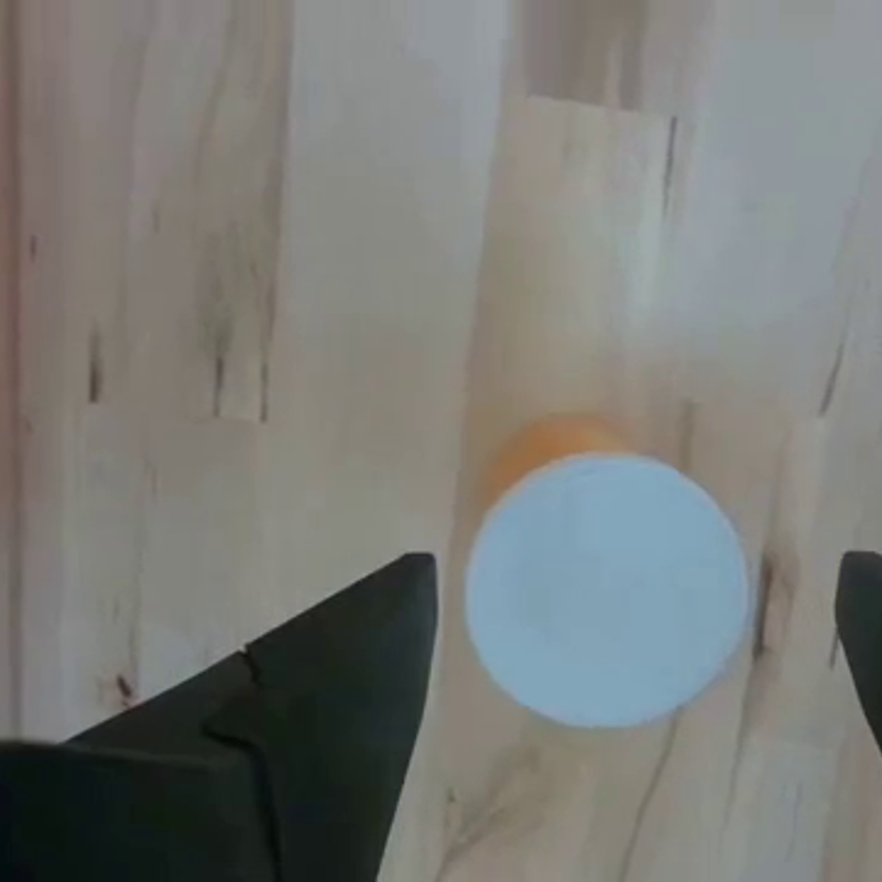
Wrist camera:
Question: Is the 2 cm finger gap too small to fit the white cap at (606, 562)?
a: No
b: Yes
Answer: b

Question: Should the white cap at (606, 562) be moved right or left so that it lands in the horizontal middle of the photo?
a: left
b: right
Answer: a

